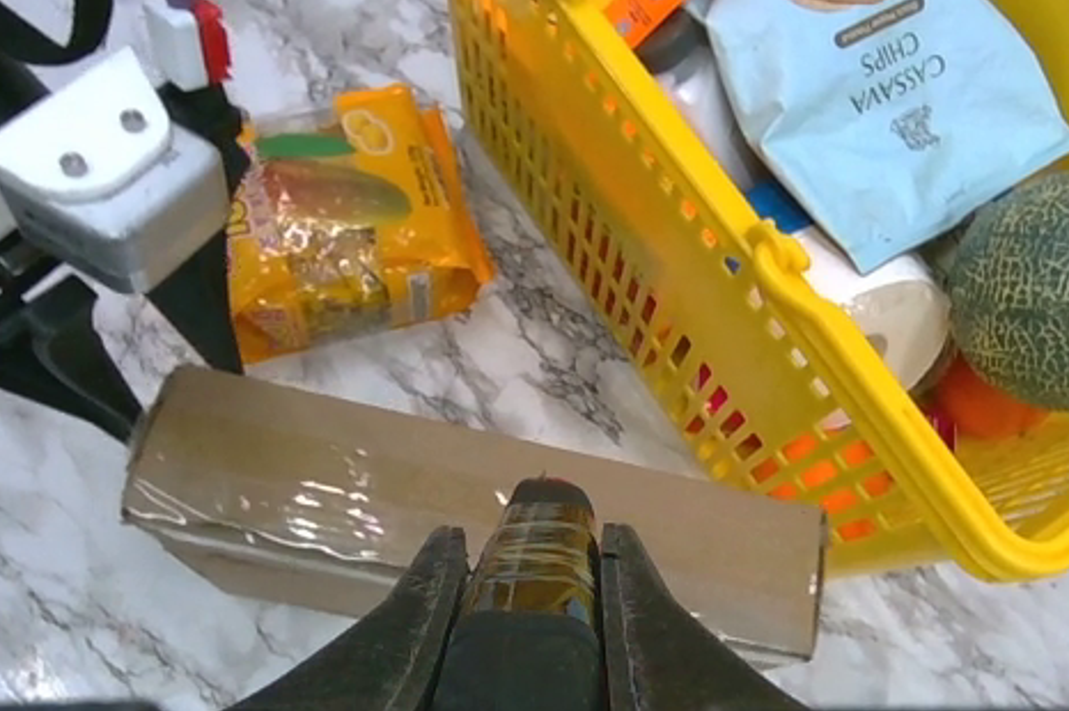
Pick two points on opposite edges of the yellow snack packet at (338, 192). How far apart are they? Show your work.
True span ~ 12.6 cm
Edges: (320, 114), (371, 328)
Apparent span = sqrt((371 - 320)**2 + (328 - 114)**2) = 220 px
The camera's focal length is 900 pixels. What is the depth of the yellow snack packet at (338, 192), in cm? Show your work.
Depth = focal length * true span / apparent span = 900 * 12.6 / 220 = 51.5 cm
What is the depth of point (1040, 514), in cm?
33.8
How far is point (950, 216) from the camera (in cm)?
48.3
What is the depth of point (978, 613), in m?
0.55
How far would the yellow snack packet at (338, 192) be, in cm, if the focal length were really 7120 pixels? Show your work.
Depth = focal length * true span / apparent span = 7120 * 12.6 / 220 = 407.8 cm
